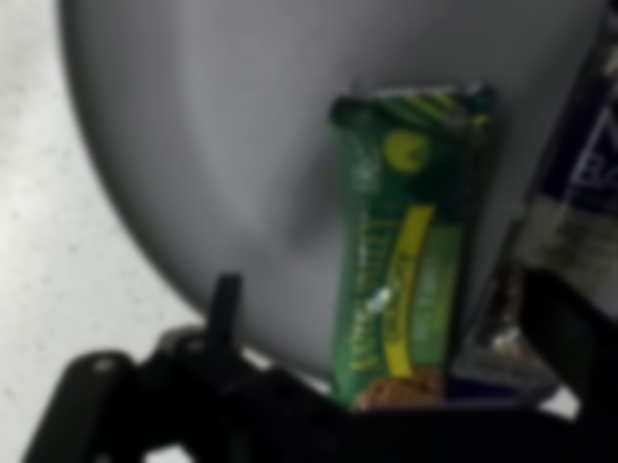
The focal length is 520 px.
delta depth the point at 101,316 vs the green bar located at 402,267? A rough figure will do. 39 mm
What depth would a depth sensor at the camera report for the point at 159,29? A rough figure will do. 157 mm
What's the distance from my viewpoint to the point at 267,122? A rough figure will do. 174 mm
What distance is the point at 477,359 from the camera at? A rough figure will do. 202 mm
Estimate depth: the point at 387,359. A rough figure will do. 183 mm
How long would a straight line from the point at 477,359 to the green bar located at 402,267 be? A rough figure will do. 62 mm
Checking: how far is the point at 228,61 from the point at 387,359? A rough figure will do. 114 mm
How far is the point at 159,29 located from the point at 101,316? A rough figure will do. 116 mm
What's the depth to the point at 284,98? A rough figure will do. 171 mm
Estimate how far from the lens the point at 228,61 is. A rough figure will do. 165 mm
